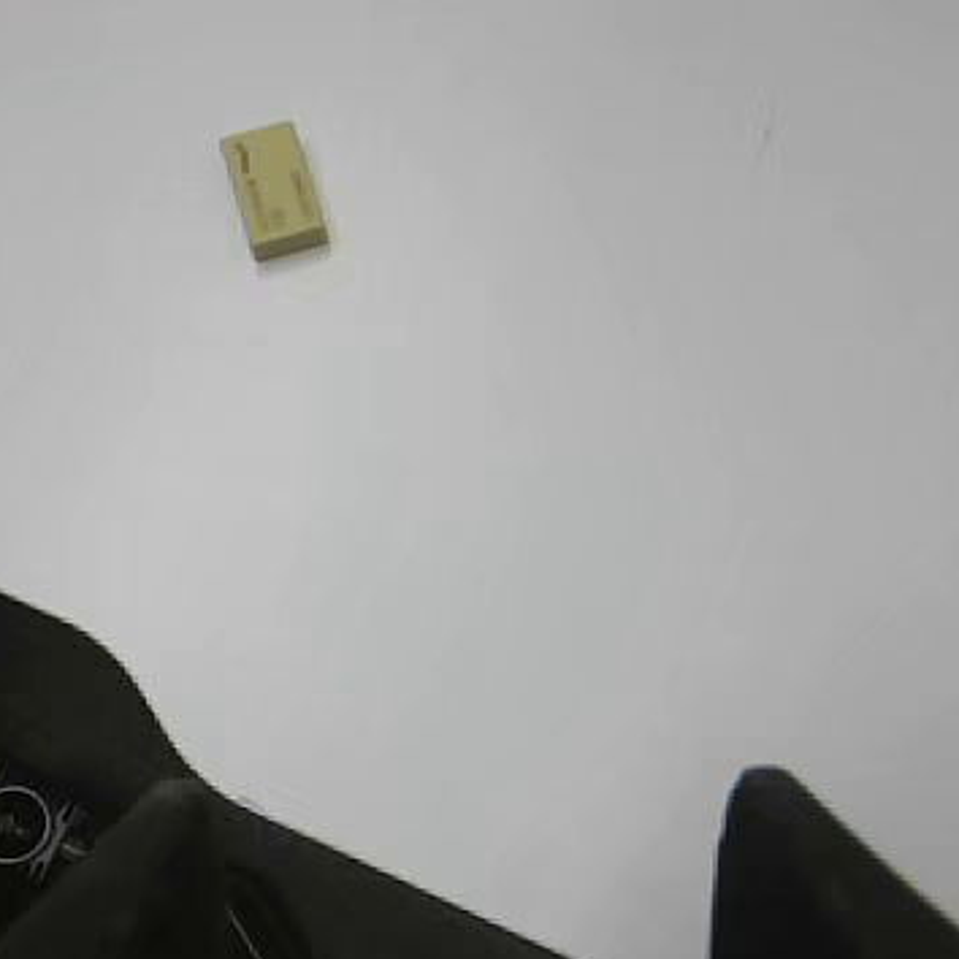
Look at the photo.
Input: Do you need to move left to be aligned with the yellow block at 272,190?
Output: Yes
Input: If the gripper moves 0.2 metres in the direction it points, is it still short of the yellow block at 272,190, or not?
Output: Yes
